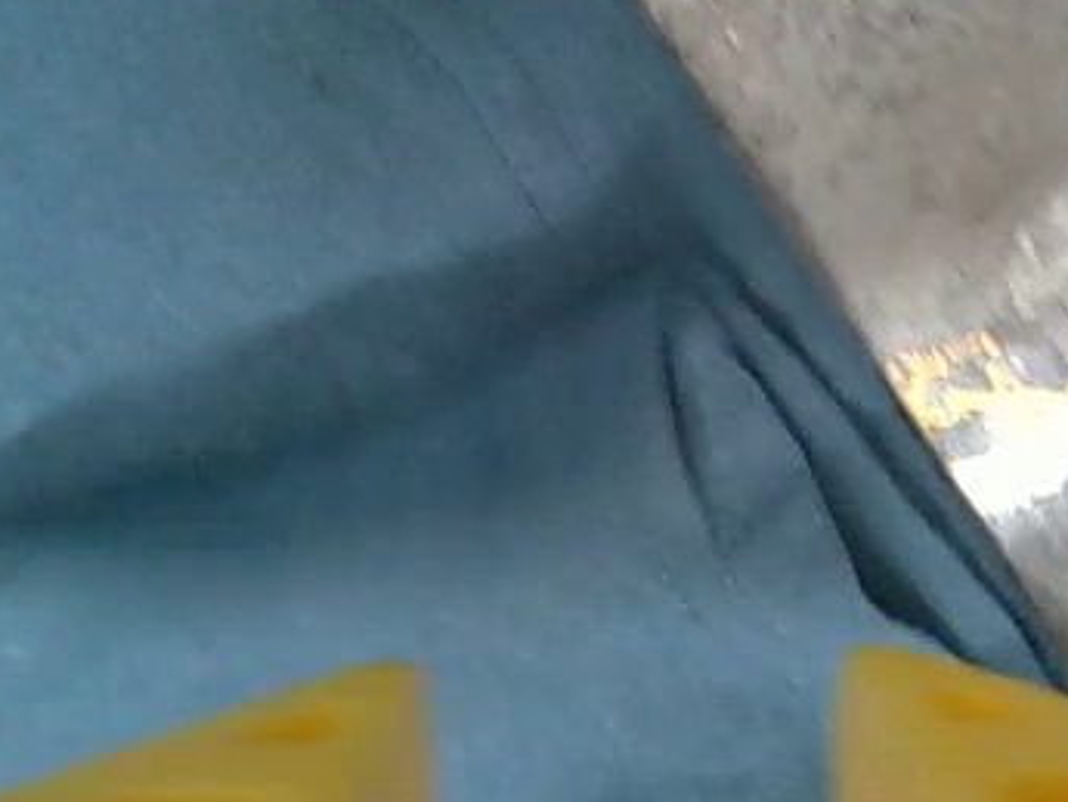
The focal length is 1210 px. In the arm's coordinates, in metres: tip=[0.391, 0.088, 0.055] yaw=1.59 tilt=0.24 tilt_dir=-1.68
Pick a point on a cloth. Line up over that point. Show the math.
Cloth: pixel (202, 274)
Spot straight below the gripper: (703, 479)
Offset right in the image ≈ -0.055 m
Offset up in the image ≈ 0.017 m
Image right, in the arm's axes = (cos(yaw), sin(yaw)) = (cos(1.59), sin(1.59)) = (-0.019, 1.000)
Image up, in the arm's axes = (-sin(yaw), cos(yaw)) = (-1.000, -0.019)
Move = offset right × image right + offset up × image up = -0.055 × (-0.019, 1.000) + 0.017 × (-1.000, -0.019) = (-0.016, -0.055) m
New position = tip + move = (0.391, 0.088) + (-0.016, -0.055) = (0.375, 0.033) m
Length of the move = √((-0.016)² + (-0.055)²) = 0.057 m
Lined up before the move (within 0.02 m)? 0.057 ≥ 0.02, so no
